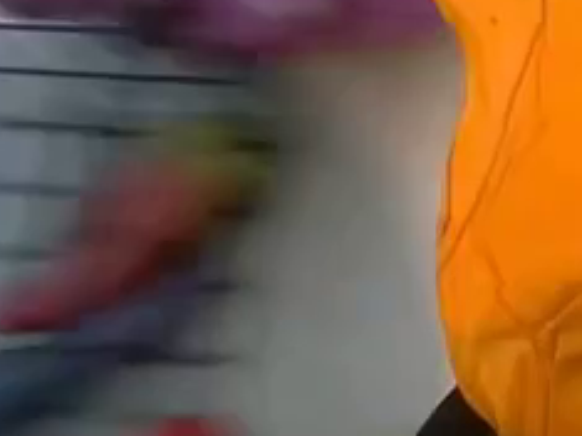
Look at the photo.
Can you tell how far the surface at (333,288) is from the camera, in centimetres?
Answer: The depth is 33.4 centimetres.
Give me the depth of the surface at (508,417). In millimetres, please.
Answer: The surface at (508,417) sits about 79 millimetres away.
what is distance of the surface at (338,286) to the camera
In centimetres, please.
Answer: Looks like 33.4 centimetres.
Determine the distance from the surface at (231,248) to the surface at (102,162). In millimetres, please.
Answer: I get 70 millimetres.
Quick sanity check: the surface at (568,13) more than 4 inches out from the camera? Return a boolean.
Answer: false
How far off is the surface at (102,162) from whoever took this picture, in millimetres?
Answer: Looks like 377 millimetres.
